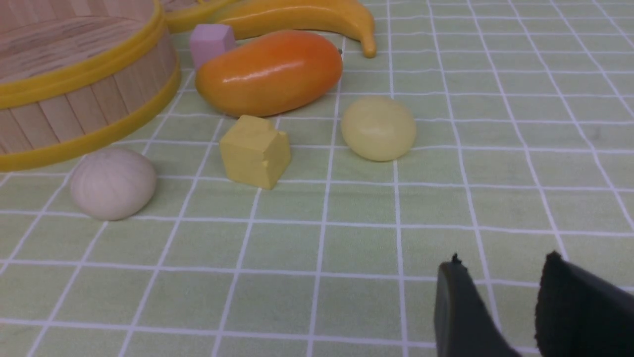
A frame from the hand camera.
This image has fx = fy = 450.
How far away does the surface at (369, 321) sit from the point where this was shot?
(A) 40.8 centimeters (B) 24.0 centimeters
B
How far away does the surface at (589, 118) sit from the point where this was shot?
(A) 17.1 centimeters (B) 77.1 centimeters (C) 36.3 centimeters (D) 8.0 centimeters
C
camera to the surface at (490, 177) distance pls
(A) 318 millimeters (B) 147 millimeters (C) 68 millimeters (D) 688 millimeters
A
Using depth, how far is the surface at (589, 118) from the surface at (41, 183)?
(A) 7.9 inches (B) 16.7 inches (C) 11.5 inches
B
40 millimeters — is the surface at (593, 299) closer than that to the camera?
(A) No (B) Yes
A
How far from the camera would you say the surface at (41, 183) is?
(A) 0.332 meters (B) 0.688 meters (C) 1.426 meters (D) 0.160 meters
A
